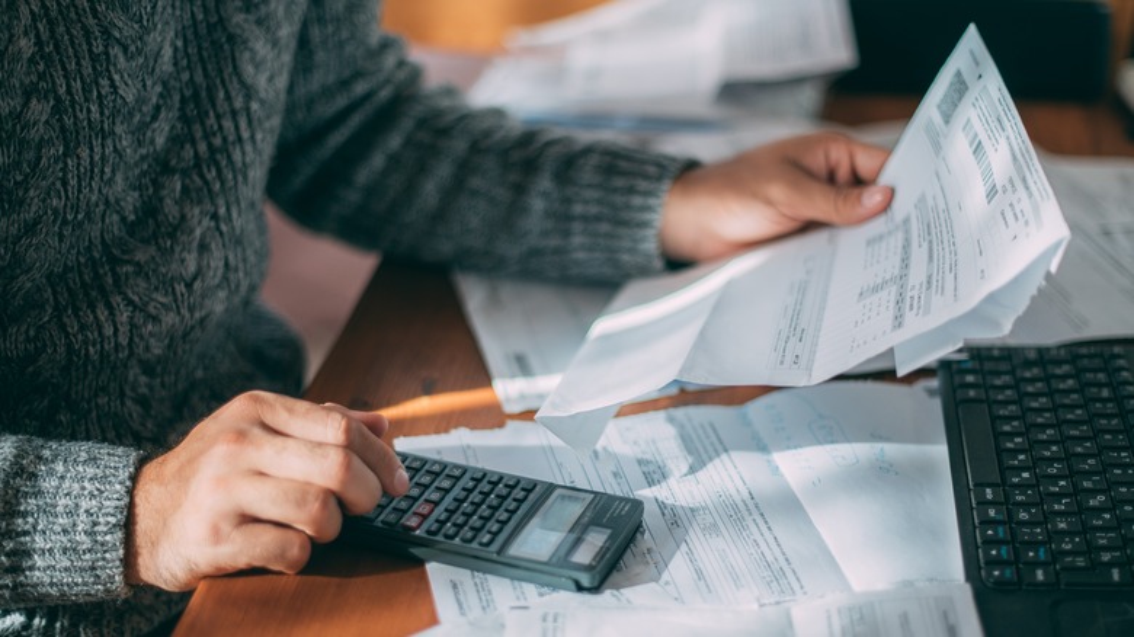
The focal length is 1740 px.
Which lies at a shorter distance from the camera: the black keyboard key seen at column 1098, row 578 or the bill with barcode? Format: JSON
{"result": "black keyboard key"}
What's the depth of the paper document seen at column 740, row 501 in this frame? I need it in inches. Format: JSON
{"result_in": 29.8}
